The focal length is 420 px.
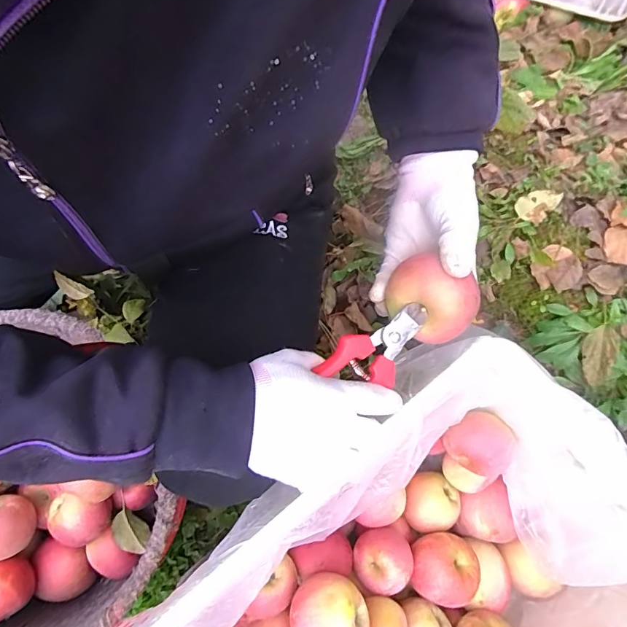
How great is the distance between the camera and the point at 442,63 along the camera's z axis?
0.323m

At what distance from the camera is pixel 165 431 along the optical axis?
0.235 m

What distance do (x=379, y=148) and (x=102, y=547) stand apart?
672 mm

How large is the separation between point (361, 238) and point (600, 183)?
331mm

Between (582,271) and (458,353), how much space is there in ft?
0.884

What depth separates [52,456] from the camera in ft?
0.717

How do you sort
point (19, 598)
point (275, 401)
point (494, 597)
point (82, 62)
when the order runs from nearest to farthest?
point (82, 62) → point (275, 401) → point (19, 598) → point (494, 597)

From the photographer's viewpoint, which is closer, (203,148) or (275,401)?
(203,148)

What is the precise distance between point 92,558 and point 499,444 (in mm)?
507

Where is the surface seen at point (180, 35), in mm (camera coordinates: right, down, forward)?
(-50, -102, 158)

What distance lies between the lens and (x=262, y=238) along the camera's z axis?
16.64 inches

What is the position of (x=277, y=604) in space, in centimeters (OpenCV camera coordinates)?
(-3.9, 30.3, 41.5)

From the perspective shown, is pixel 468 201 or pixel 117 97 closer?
pixel 117 97

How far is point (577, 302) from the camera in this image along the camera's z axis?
0.589 meters

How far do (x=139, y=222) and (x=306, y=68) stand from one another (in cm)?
11.8

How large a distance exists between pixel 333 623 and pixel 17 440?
32.7 centimetres

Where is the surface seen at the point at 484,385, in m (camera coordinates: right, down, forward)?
(0.171, 0.074, 0.437)

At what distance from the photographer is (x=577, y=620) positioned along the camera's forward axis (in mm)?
487

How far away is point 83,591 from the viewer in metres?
0.497

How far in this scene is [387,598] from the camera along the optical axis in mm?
453

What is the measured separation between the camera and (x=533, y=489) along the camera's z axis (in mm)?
492

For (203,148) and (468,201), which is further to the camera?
(468,201)

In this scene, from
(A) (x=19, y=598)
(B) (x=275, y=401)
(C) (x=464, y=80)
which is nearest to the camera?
(B) (x=275, y=401)
